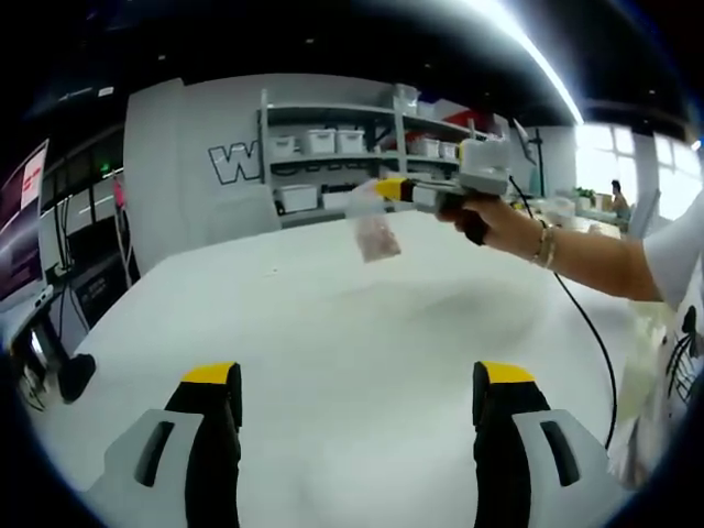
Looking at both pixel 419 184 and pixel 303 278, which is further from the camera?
pixel 303 278

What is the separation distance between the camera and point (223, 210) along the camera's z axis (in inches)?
51.40

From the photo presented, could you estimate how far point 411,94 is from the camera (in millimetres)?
2630

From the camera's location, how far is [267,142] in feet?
7.448

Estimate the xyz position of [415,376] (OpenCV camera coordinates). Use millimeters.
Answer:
(57, 110, 204)

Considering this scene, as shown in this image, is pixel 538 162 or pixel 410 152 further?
pixel 410 152

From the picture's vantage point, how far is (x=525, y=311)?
275 millimetres

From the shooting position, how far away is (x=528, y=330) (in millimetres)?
233

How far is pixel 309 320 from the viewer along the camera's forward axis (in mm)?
318

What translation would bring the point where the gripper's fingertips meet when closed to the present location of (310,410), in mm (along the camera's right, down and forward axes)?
(-37, 78, 47)

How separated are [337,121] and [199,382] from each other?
11.774 feet

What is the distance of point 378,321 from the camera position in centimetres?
30.6

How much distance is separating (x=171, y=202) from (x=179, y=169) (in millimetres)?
464

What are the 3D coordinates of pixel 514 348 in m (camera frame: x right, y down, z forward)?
(0.182, 0.097, 0.211)

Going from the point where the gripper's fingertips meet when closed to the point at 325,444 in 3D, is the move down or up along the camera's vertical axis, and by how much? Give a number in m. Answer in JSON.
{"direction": "down", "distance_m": 0.088}

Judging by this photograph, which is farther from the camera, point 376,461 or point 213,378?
point 376,461

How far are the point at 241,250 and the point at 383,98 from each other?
152.93 inches

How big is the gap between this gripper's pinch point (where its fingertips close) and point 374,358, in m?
0.126

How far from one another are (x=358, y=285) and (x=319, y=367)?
8.44 inches

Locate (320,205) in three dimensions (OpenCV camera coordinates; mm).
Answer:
(-488, -797, 3074)

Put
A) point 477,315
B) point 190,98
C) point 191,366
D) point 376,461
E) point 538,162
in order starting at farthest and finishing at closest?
1. point 190,98
2. point 538,162
3. point 477,315
4. point 191,366
5. point 376,461

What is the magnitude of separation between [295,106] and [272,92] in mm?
942

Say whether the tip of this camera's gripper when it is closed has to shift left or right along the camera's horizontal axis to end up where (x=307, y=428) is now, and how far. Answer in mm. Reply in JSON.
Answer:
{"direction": "left", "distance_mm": 38}

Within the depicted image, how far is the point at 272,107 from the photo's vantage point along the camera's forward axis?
2076mm

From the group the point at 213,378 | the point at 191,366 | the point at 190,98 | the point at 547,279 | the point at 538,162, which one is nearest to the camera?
the point at 213,378

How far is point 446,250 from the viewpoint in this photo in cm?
59.7

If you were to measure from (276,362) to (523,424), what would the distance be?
0.255 metres
